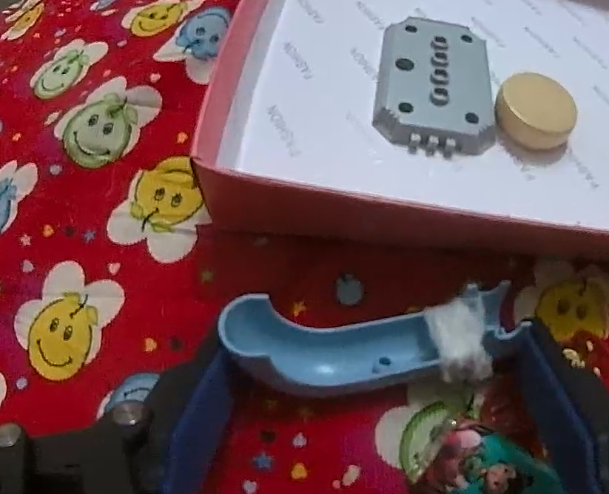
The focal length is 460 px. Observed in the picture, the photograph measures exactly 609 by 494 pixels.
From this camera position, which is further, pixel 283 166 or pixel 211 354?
pixel 283 166

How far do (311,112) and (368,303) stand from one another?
7.0 centimetres

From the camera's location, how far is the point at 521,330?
0.335ft

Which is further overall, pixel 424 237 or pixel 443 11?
pixel 443 11

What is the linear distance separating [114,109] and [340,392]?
0.125 m

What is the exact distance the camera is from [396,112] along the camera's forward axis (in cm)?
14.4

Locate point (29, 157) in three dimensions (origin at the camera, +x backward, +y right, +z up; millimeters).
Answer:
(-150, -108, 31)

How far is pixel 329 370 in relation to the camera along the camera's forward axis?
0.110 meters

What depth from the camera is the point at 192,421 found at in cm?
8.5

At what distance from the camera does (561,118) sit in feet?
0.445

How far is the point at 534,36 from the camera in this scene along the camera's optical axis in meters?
0.173

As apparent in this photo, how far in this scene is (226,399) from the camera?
10.4cm

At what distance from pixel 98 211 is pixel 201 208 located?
0.124 ft

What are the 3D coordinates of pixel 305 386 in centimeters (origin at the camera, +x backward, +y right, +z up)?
(-10.6, -0.1, -3.4)

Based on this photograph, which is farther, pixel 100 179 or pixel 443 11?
pixel 443 11

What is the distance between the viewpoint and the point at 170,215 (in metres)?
0.143

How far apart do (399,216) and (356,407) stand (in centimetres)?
5.2
